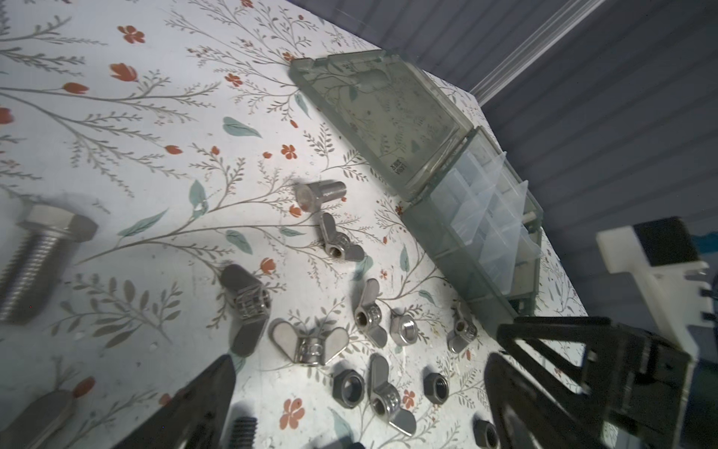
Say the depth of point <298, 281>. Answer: That's 202 millimeters.
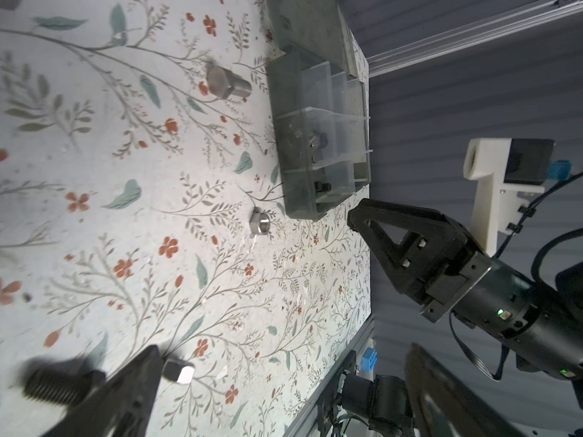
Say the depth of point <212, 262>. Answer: That's 238 millimeters.
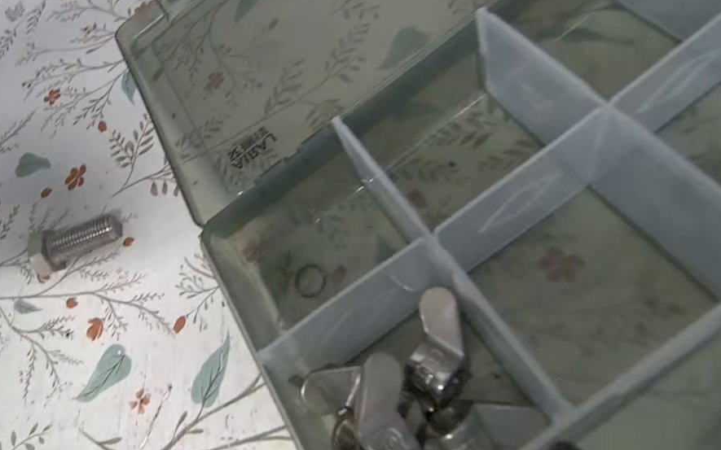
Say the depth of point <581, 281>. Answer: That's 237 millimeters.
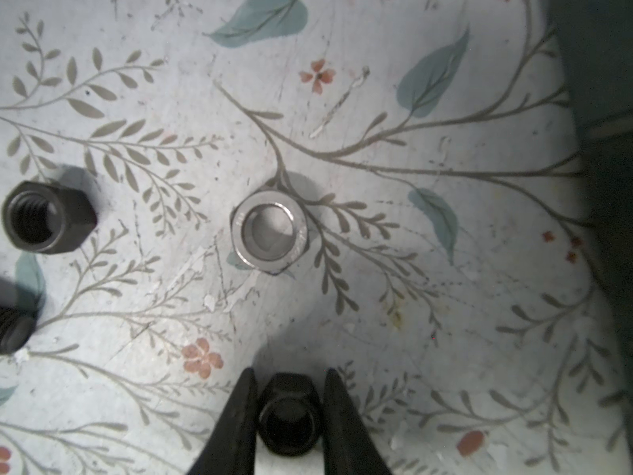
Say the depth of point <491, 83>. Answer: That's 96 millimeters.
